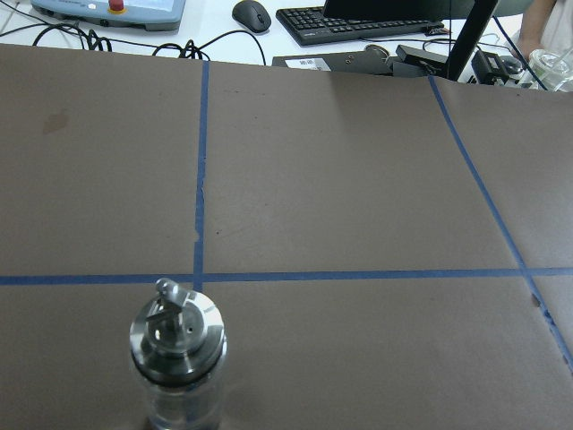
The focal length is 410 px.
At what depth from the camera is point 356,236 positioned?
0.508 metres

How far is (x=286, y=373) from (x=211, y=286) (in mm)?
117

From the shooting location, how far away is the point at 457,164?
2.052 ft

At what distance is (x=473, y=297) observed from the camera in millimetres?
483

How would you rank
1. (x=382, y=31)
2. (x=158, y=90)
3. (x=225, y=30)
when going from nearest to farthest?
(x=158, y=90) → (x=225, y=30) → (x=382, y=31)

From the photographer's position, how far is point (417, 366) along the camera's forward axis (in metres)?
0.420

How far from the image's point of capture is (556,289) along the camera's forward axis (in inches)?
20.21

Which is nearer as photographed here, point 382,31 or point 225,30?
point 225,30

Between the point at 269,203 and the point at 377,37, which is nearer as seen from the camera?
the point at 269,203

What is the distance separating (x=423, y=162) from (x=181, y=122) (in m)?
0.357

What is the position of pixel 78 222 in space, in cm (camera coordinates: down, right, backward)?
(1.0, -22.8, -45.1)

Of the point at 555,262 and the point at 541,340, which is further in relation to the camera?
the point at 555,262

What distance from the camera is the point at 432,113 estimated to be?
2.282 ft

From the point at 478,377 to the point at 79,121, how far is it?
22.24 inches

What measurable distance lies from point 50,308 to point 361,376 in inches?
11.99

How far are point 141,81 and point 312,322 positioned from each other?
436 millimetres

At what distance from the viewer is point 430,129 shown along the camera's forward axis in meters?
0.666

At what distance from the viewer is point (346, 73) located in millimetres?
722

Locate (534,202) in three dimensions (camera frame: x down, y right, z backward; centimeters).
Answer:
(-1.7, 36.5, -60.6)

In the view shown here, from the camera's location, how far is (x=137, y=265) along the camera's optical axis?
1.421ft

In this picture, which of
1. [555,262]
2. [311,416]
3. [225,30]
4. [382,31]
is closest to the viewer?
[311,416]

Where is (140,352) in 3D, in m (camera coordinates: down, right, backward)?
(0.075, -0.079, -0.223)

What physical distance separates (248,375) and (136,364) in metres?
0.180
